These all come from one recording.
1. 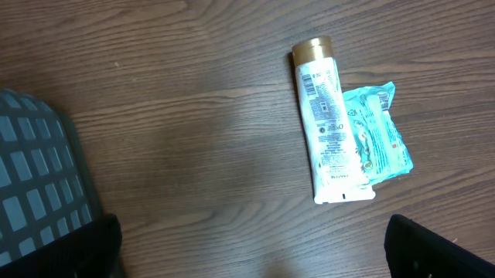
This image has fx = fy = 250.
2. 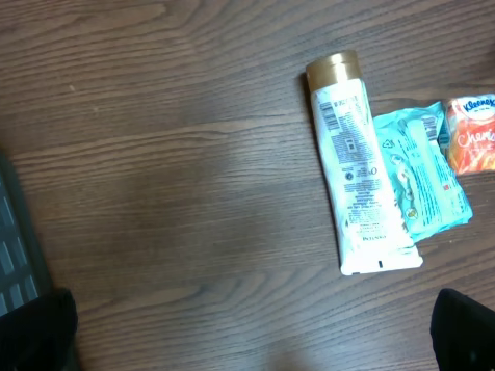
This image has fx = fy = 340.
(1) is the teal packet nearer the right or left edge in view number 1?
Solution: right
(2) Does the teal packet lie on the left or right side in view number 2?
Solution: right
